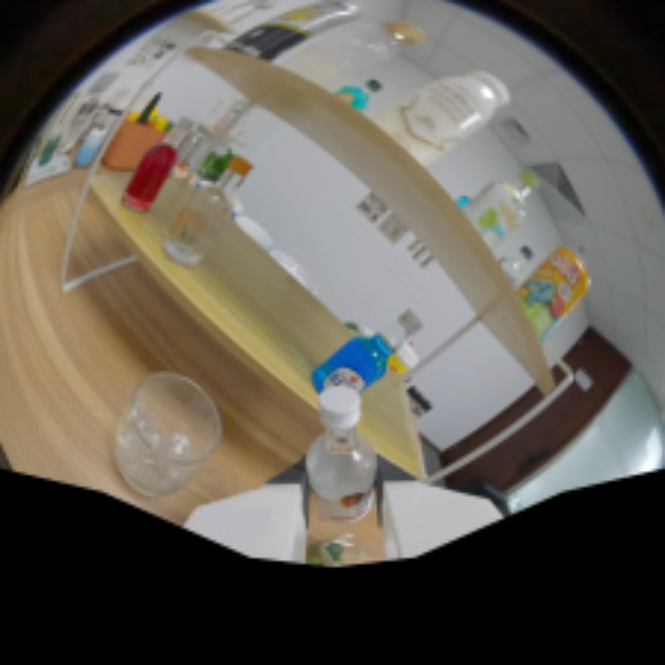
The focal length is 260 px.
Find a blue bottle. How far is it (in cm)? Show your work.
Location: (357, 363)
Edges: (348, 342), (376, 380)
Size in pixels = √((376 - 348)² + (380 - 342)²) = 47 px
Actual size ≈ 3.8 cm
Distance from the camera = focal length × actual size / size in pixels = 260 × 3.8 / 47 = 21.0 cm
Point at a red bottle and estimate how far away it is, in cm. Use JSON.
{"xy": [158, 161], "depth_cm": 14.2}
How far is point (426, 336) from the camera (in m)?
2.138
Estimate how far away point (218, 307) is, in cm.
18.7
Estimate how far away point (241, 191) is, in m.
1.745
